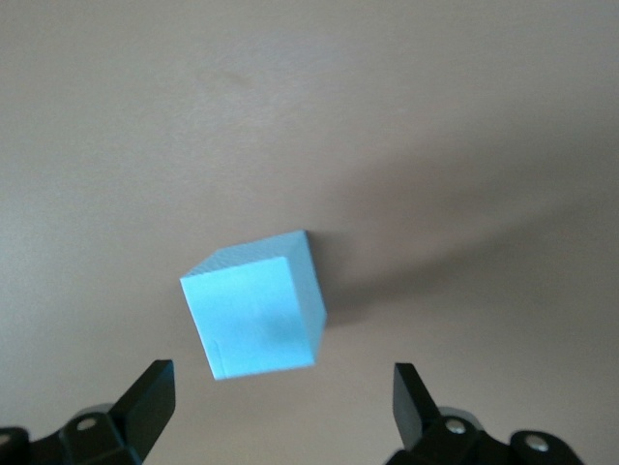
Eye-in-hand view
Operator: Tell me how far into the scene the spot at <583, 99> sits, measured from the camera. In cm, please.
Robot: 20.4 cm
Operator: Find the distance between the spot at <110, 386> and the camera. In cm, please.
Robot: 29.2 cm
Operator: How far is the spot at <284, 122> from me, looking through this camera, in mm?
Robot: 228 mm
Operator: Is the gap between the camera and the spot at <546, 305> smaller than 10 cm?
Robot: no
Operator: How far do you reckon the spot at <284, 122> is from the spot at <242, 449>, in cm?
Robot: 24.7 cm
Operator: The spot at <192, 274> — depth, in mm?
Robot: 185 mm
